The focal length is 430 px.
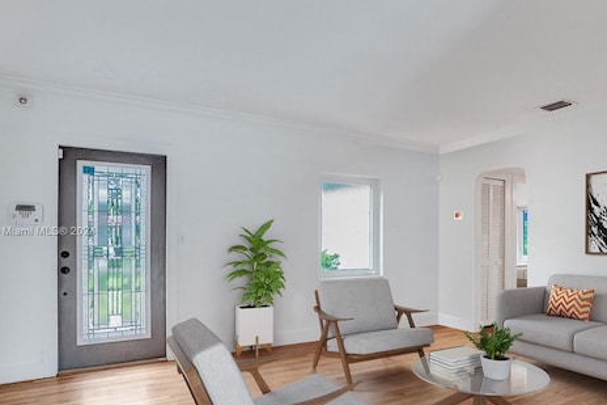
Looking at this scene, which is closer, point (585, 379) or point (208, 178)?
point (585, 379)

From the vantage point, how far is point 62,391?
12.5 feet

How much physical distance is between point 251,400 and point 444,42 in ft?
8.86

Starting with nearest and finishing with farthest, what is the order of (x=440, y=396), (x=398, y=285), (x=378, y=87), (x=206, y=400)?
(x=206, y=400) → (x=440, y=396) → (x=378, y=87) → (x=398, y=285)

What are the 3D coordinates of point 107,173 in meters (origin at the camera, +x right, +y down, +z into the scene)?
(-1.95, -0.28, 4.61)

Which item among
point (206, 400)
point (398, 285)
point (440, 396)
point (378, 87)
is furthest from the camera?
point (398, 285)

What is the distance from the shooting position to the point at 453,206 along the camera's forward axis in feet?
20.2

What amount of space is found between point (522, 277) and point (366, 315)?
425 centimetres

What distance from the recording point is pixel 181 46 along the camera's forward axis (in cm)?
345

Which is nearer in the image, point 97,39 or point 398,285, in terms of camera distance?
point 97,39

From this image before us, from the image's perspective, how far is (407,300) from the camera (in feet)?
19.7

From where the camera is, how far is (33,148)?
4296mm

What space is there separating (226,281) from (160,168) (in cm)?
141

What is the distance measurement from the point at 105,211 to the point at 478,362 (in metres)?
3.76

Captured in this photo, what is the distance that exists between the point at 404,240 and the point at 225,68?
3496mm

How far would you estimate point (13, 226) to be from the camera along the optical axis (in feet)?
13.8

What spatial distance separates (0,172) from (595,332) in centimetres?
541

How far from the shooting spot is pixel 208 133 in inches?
198

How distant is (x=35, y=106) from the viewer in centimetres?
433

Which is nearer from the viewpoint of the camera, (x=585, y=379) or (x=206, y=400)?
(x=206, y=400)

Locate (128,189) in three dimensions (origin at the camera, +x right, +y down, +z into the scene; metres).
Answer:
(-1.78, -0.12, 4.68)

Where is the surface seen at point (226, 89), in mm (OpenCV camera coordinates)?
(-722, -1080, 4373)

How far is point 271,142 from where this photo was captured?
17.5 feet
